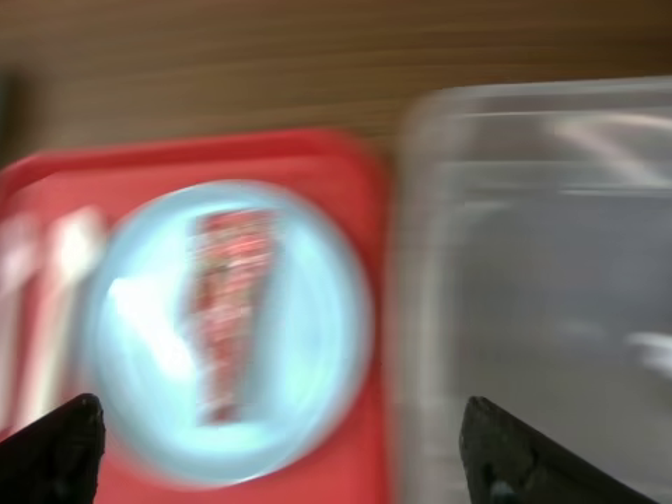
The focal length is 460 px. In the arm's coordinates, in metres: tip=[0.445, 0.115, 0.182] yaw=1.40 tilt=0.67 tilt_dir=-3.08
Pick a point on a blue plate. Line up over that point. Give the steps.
Blue plate: pixel (308, 359)
Going straight down, the gripper lands at: (338, 376)
Offset right in the image ≈ -0.017 m
Offset up in the image ≈ 0.009 m
Image right, in the arm's axes = (cos(yaw), sin(yaw)) = (cos(1.40), sin(1.40)) = (0.170, 0.985)
Image up, in the arm's axes = (-sin(yaw), cos(yaw)) = (-0.985, 0.170)
Move = offset right × image right + offset up × image up = -0.017 × (0.170, 0.985) + 0.009 × (-0.985, 0.170) = (-0.012, -0.015) m
Target = tip + move = (0.445, 0.115) + (-0.012, -0.015) = (0.433, 0.100) m
Distance to move = √((-0.012)² + (-0.015)²) = 0.019 m
Lined up before moving (within 0.02 m)? 0.019 < 0.02, so yes
